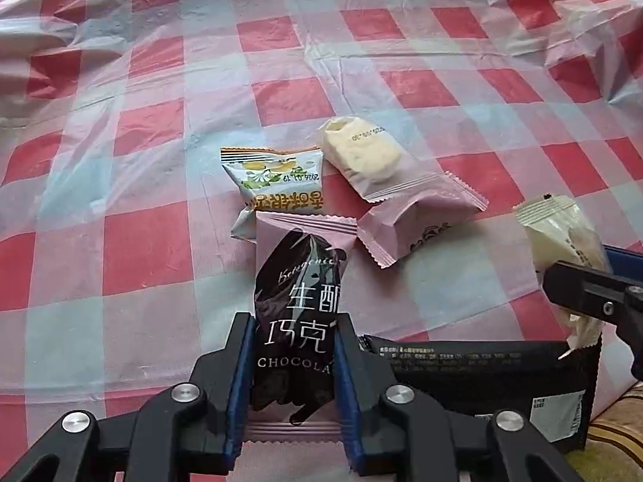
[request] Using depth, how far is the pink wrapper at (416,213) from the black packet at (300,278)? Roughly is fine.
[reply] approx. 10 cm
[request] wondering how long the black packet at (300,278) is
Roughly is fine.
[reply] approx. 6 cm
[request] Now determine: the black packet at (300,278) or the red-and-white checked cloth, which is farther from the camera?
[reply] the red-and-white checked cloth
[request] is the black packet at (300,278) over 4.1 cm wide
Reply YES or NO.
[reply] NO
